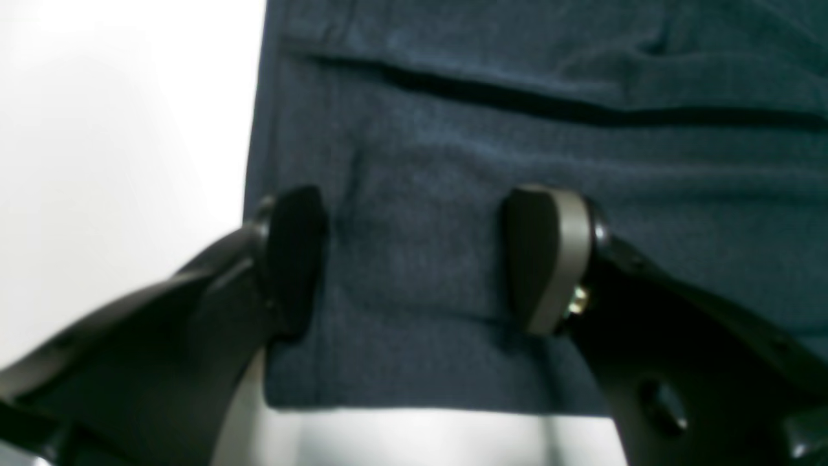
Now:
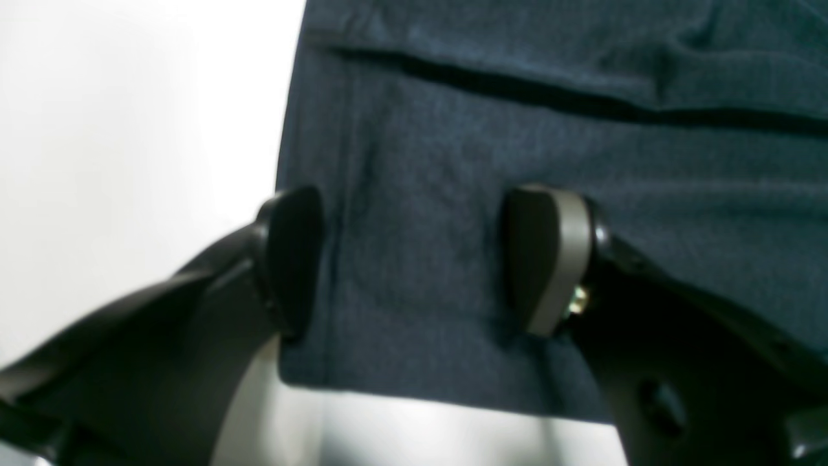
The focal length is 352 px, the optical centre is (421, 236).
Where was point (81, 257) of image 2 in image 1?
out of view
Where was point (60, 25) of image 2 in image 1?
out of view
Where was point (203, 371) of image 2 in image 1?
on the gripper
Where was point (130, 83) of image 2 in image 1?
out of view
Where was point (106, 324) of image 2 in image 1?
on the gripper
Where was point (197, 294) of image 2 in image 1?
on the gripper
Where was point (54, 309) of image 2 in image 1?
out of view
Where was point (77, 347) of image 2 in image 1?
on the gripper
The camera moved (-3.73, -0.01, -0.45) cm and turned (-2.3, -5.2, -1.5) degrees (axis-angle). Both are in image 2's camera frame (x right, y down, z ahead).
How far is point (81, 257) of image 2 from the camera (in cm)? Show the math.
Same point in image 1: out of view, so can't triangulate
Depth ≈ 13.6 cm
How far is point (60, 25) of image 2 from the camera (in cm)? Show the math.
Same point in image 1: out of view, so can't triangulate
Depth ≈ 13.8 cm
